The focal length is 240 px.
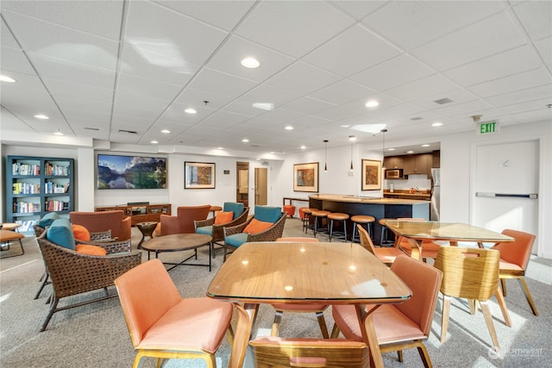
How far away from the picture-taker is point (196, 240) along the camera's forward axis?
3676 mm

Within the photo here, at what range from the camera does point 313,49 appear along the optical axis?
6.30ft

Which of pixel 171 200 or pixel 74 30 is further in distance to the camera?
pixel 171 200

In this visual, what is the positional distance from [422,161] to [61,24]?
904 cm

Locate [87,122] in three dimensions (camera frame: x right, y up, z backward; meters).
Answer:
(-3.52, 1.14, -4.40)

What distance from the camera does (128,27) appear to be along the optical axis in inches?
64.2

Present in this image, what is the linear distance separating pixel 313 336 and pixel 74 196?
7185 mm

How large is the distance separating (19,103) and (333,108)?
14.4ft

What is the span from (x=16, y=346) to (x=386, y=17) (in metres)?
3.77

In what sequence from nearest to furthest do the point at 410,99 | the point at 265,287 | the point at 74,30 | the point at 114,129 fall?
1. the point at 265,287
2. the point at 74,30
3. the point at 410,99
4. the point at 114,129

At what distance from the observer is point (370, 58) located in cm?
204

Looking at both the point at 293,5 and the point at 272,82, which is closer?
the point at 293,5

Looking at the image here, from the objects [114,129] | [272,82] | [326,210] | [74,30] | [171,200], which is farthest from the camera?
[171,200]

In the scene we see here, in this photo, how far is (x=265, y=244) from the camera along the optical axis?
7.23ft

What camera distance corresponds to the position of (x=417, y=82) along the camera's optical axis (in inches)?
100

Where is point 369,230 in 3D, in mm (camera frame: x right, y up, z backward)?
(2063, -1027, -5203)

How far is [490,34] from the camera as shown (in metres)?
1.71

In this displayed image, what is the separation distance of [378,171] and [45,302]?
7710 mm

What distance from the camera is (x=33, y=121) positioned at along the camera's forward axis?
430 cm

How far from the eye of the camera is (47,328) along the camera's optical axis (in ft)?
7.14

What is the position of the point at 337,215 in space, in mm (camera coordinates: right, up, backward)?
(1379, -694, -5277)

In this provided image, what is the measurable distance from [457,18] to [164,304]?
269 centimetres

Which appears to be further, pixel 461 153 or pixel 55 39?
pixel 461 153
